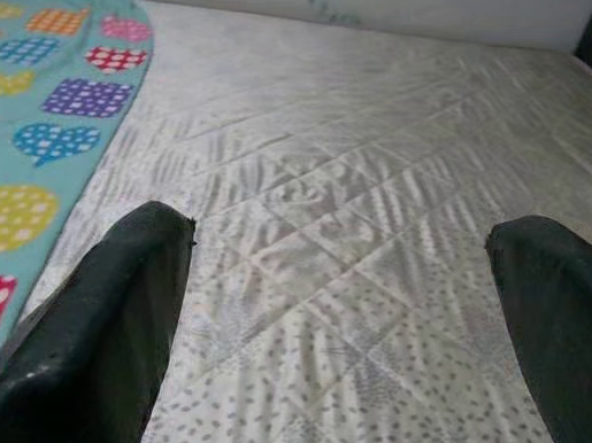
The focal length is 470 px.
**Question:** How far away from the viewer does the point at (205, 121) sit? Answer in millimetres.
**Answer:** Approx. 830 millimeters.

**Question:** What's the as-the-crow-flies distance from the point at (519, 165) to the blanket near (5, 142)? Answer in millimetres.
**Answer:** Approx. 869 millimeters.

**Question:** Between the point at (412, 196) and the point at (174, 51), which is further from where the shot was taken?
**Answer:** The point at (174, 51).

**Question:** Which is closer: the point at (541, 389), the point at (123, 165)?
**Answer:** The point at (541, 389).

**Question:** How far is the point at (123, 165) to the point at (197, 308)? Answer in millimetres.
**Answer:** Approx. 295 millimeters.

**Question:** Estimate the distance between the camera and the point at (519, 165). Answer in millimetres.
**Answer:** Approx. 863 millimeters.

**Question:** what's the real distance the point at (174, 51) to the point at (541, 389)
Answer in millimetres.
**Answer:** Approx. 1088 millimeters.

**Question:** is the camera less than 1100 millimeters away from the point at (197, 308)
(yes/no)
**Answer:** Yes.

